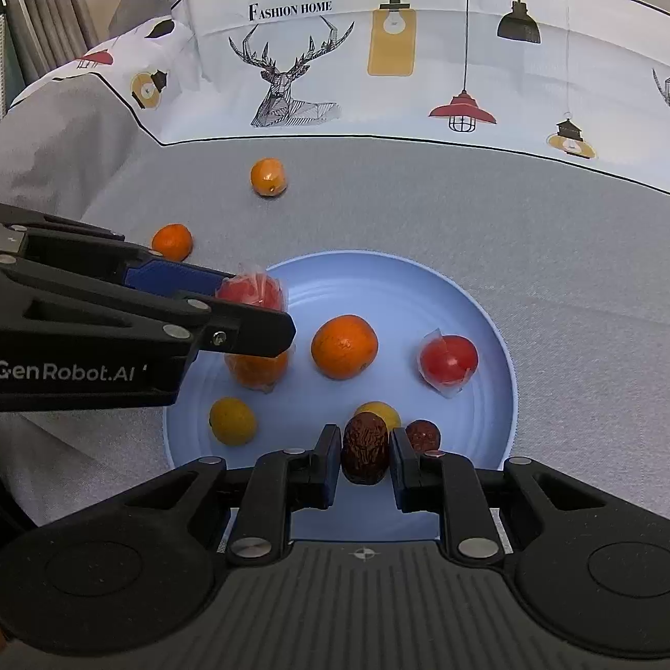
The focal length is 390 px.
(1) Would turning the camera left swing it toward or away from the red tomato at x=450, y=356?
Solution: away from
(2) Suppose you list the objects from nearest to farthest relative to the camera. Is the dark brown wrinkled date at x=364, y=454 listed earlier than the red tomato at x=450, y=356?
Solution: yes
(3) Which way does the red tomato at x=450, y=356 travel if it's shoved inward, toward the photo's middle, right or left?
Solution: left
